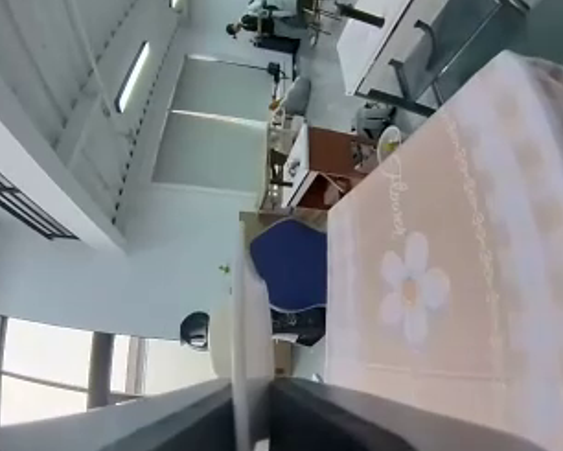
the point at <124, 358> depth (from camera) (m): 3.3
sensor-to-point at <157, 254> distance (m): 3.6
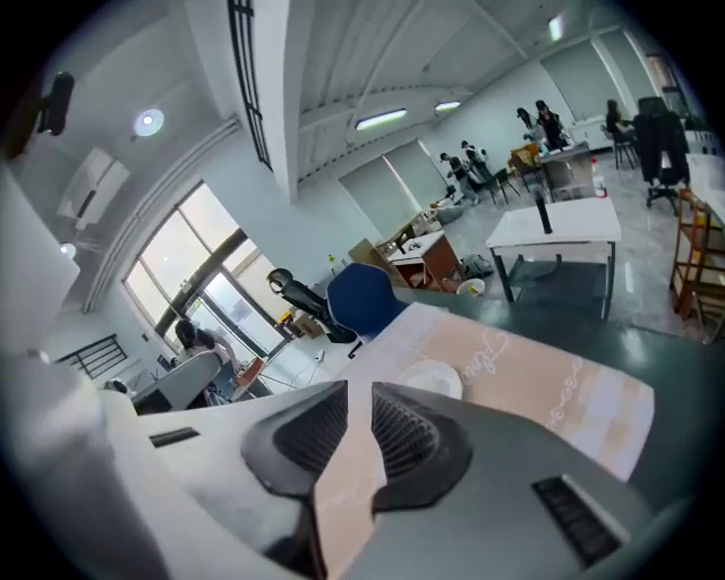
the plate seen at <433, 381> depth (from camera) (m): 0.3
sensor-to-point at <354, 173> distance (m): 3.6
